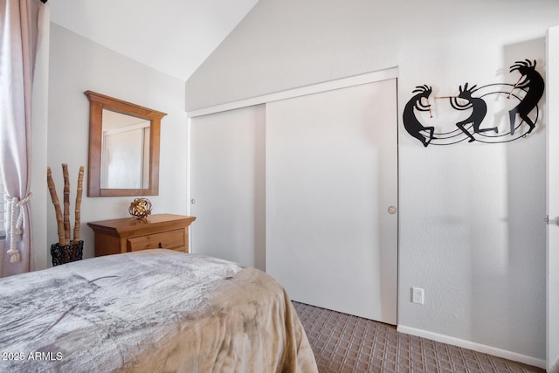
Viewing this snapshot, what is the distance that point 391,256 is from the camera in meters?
1.89

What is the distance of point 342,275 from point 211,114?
2216 mm

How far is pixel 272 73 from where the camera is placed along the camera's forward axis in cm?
238

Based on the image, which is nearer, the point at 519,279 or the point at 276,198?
the point at 519,279

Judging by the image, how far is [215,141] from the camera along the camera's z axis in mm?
2834

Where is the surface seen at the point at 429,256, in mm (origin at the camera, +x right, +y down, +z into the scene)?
(1051, 490, 1722)

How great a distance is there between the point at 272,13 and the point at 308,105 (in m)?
1.02

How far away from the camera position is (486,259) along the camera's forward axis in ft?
5.17

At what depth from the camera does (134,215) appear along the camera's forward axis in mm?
2217

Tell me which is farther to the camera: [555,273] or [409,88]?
[409,88]

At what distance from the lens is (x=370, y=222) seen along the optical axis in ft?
6.43

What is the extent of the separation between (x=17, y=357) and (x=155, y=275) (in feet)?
1.56

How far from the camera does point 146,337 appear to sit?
1.98 ft

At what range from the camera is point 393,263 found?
1881 millimetres

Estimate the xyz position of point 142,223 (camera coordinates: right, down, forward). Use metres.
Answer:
(-1.19, 0.32, 2.13)

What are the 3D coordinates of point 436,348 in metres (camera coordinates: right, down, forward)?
(1.04, 1.07, 1.63)

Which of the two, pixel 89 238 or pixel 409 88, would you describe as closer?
pixel 409 88

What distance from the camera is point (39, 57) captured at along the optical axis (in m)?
1.66

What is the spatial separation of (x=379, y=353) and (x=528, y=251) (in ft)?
3.63

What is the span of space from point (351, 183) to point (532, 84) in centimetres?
122

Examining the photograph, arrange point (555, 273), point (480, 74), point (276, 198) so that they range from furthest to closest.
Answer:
point (276, 198)
point (480, 74)
point (555, 273)

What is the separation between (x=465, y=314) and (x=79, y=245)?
2790 mm

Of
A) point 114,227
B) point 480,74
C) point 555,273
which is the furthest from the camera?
point 114,227
